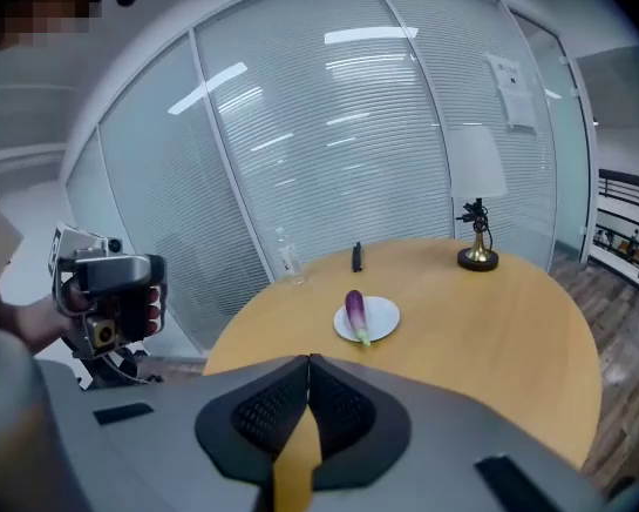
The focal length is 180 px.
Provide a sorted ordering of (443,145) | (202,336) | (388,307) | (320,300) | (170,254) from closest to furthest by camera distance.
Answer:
1. (388,307)
2. (320,300)
3. (443,145)
4. (170,254)
5. (202,336)

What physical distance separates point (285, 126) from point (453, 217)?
3.204 feet

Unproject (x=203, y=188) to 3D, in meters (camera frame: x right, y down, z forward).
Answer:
(-0.653, -0.393, 0.868)

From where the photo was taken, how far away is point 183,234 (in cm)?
96.8

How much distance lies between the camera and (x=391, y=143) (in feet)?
2.458

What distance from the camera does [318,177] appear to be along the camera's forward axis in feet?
2.720

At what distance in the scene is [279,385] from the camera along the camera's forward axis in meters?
0.070

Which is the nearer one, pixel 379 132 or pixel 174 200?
pixel 379 132

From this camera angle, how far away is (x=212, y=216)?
0.925 metres

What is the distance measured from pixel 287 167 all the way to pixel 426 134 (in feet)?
2.307

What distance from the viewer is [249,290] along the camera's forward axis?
1.091 metres

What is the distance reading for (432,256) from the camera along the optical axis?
57.3 centimetres

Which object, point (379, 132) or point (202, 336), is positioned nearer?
point (379, 132)

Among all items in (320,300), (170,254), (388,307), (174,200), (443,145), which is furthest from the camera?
(170,254)

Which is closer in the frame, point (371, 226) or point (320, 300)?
point (320, 300)

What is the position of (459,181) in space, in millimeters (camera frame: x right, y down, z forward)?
(369, -202, 388)

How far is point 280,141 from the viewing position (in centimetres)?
77.4

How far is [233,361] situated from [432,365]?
1.432 feet

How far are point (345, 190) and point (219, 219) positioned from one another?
71.0cm

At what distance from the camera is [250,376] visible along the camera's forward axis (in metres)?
0.069

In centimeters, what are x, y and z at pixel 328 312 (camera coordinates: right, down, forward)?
(2.6, 15.4, 46.4)

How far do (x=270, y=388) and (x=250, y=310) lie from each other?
597mm

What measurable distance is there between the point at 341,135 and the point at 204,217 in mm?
869
